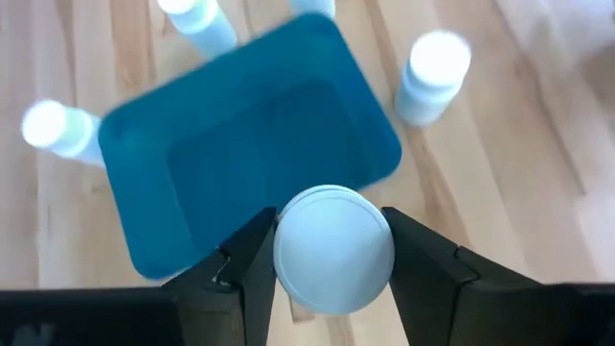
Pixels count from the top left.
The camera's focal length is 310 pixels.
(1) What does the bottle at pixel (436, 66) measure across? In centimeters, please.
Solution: Roughly 3.6 centimeters.
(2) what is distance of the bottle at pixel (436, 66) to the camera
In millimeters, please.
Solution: 189 millimeters or so.
